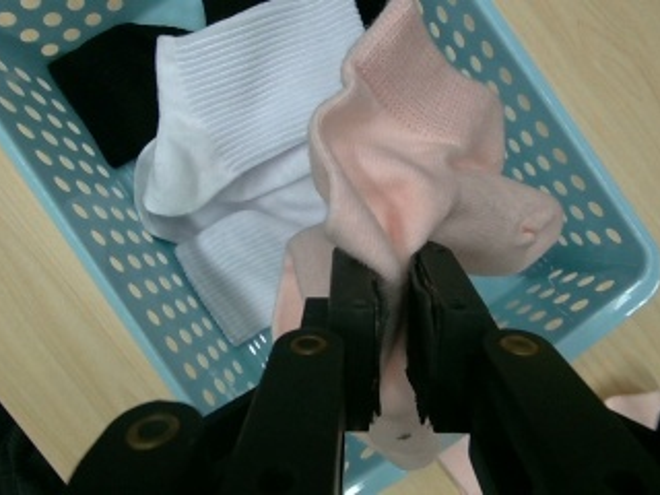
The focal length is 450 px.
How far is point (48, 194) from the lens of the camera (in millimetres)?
197

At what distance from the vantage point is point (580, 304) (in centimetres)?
20.4

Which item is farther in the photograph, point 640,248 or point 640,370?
point 640,370

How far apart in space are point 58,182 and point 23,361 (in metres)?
0.14

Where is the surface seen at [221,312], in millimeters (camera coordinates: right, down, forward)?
(-63, 38, 264)

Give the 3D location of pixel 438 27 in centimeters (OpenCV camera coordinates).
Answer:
(5.7, -11.6, 23.2)

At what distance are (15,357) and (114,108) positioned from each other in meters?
0.17

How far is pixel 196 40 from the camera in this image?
218mm

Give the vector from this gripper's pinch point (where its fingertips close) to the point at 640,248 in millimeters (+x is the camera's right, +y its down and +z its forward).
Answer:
(122, -6, 78)

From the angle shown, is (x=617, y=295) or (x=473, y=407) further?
(x=617, y=295)

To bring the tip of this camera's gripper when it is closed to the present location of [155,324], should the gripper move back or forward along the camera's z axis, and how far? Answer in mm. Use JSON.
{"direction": "forward", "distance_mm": 96}

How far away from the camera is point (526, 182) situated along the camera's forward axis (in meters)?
0.24

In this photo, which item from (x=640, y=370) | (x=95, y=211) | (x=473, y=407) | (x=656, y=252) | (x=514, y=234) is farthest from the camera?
(x=640, y=370)

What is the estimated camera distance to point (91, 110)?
26.8 centimetres

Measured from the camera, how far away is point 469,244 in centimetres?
12.6

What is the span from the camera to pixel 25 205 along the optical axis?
0.28 m

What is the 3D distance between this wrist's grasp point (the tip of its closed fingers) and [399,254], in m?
0.01

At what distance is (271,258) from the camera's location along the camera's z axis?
25.8 centimetres

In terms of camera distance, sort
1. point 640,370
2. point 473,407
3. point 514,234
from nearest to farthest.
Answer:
point 473,407
point 514,234
point 640,370

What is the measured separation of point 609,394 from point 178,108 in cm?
30.2

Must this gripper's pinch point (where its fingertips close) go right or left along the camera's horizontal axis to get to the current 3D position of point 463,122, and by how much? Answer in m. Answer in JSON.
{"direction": "right", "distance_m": 0.022}

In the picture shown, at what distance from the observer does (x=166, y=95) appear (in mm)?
227

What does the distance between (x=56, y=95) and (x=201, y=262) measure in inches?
5.01

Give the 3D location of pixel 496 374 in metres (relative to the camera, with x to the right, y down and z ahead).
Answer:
(0.024, 0.018, 0.064)

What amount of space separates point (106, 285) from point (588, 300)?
0.22 m

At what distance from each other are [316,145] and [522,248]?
71 millimetres
